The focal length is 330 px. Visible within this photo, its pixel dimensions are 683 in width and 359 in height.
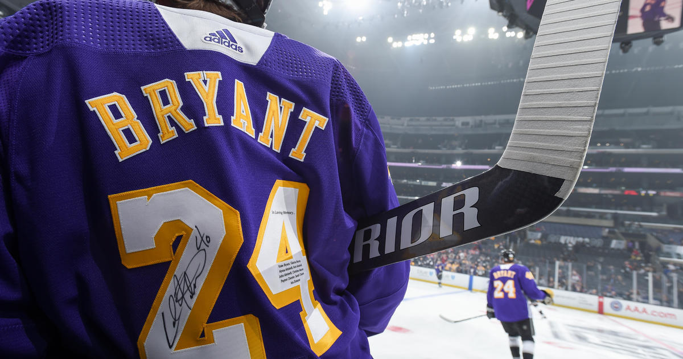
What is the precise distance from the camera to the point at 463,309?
24.8 ft

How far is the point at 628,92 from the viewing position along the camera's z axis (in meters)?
18.5

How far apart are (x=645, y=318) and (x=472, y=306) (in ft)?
14.4

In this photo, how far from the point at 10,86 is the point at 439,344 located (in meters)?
5.64

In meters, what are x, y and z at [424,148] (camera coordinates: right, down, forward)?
(5.64, -2.10, 22.22)

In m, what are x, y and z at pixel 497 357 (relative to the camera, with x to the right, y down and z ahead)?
(2.23, 2.54, 4.69)

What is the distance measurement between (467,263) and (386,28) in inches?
569

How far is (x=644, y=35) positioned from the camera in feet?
12.8

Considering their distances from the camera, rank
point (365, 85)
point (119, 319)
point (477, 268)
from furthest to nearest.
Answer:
1. point (365, 85)
2. point (477, 268)
3. point (119, 319)

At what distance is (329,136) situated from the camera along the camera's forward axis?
57 centimetres

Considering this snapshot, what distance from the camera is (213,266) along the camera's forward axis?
0.43 m

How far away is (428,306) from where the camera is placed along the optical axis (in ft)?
24.6

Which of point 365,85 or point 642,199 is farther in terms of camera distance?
point 365,85

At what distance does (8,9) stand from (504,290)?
12195mm

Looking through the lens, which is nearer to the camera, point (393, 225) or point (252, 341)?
point (252, 341)

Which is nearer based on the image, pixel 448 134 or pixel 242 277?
pixel 242 277

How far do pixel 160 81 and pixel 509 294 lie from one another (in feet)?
16.3

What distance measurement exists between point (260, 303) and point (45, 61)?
42 cm

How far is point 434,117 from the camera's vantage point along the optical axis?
2378 cm

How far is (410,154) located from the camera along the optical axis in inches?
862

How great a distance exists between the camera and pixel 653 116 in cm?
1753

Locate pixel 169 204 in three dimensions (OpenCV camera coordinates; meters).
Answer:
(-0.23, 0.03, 0.43)

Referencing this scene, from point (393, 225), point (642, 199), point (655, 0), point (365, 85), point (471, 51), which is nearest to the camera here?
point (393, 225)
